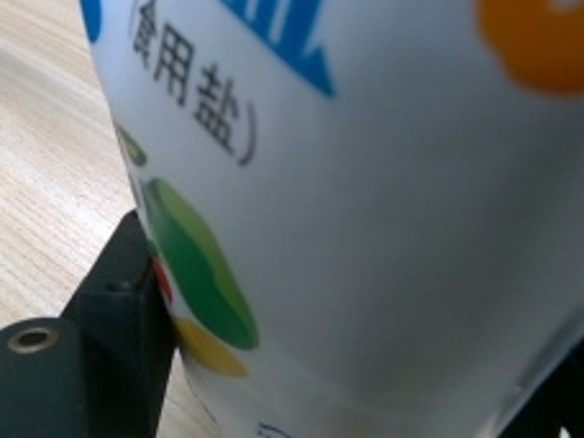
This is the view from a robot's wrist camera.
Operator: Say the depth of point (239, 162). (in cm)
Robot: Point (239, 162) sits about 4.9 cm away.
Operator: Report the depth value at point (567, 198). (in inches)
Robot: Close to 1.7 in.
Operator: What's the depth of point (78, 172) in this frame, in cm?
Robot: That's 16.8 cm.
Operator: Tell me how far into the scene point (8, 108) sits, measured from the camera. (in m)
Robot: The depth is 0.181 m.
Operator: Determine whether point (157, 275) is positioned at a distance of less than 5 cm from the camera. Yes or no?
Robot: No
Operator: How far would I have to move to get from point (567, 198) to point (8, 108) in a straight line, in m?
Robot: Straight line: 0.184 m.
